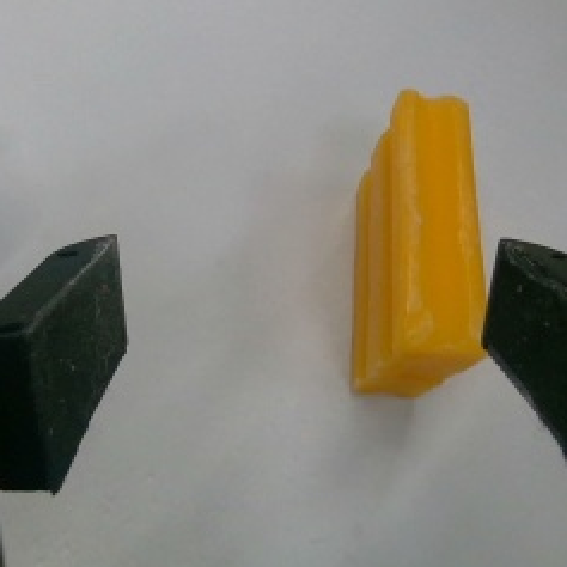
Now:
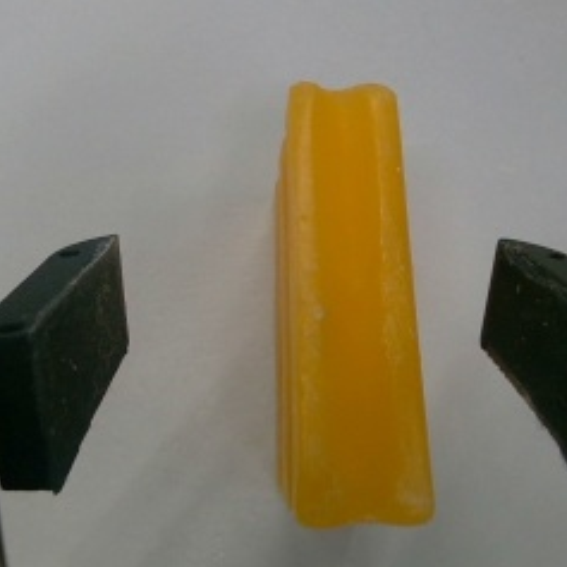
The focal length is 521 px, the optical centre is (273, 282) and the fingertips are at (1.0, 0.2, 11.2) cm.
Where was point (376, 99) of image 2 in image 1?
[457, 109]
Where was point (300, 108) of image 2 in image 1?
[405, 109]
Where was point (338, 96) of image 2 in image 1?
[431, 104]
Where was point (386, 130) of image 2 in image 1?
[463, 134]
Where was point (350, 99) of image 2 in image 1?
[439, 107]
